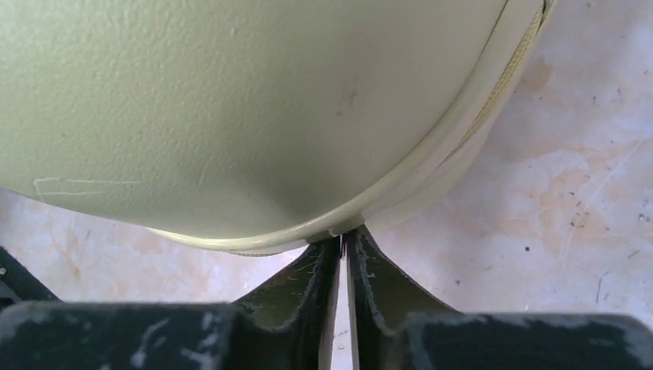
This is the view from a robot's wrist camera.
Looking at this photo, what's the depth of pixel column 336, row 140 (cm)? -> The camera is 9.5 cm from pixel column 336, row 140.
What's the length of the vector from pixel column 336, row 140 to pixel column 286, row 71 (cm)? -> Roughly 2.1 cm in a straight line.
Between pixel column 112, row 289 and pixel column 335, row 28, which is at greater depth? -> Pixel column 112, row 289, I'd say.
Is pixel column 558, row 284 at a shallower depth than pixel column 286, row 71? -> No
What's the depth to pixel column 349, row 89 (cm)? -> Maybe 8.7 cm.
